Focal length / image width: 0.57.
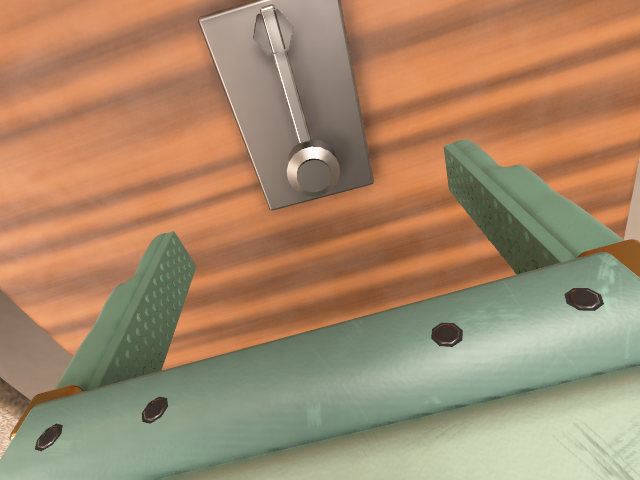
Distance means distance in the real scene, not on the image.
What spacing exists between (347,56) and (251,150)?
0.344 feet

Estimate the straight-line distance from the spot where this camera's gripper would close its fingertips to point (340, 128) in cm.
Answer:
17.5

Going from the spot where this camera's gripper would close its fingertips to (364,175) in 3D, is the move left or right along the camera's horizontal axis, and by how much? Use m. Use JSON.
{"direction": "right", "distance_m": 0.043}

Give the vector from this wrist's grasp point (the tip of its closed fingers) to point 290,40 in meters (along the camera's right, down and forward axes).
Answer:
(-0.016, -0.123, 0.101)

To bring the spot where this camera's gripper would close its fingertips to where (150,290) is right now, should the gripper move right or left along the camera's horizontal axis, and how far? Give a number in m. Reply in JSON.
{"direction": "left", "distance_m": 0.053}

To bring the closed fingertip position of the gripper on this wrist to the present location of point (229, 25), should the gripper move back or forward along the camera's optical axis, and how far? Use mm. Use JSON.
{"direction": "forward", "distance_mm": 109}

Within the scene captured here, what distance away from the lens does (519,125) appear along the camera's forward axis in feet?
1.082

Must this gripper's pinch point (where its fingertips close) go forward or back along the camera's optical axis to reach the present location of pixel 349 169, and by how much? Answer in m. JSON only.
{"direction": "forward", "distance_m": 0.175}

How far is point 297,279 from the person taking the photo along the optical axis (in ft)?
1.337

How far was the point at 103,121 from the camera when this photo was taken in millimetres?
301

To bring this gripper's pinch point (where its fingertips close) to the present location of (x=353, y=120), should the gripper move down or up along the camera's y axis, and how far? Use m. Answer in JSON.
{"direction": "up", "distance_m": 0.085}

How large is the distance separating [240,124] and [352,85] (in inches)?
3.68

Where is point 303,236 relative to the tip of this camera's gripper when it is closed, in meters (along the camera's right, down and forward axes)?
(-0.013, 0.009, 0.225)

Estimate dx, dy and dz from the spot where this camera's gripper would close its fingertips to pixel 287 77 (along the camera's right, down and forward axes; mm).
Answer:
(-19, -104, 114)

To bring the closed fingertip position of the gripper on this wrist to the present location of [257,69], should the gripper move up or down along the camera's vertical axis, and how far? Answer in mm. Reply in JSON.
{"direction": "up", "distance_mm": 115}

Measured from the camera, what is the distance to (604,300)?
0.055 meters

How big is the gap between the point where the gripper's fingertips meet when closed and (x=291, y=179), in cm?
16.1

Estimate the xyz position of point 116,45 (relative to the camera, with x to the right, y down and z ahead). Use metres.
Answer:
(-0.149, -0.142, 0.273)

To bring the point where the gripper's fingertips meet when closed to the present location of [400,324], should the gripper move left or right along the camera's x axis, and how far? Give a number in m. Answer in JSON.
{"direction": "right", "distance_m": 0.017}

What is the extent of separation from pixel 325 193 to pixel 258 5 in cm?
15.2
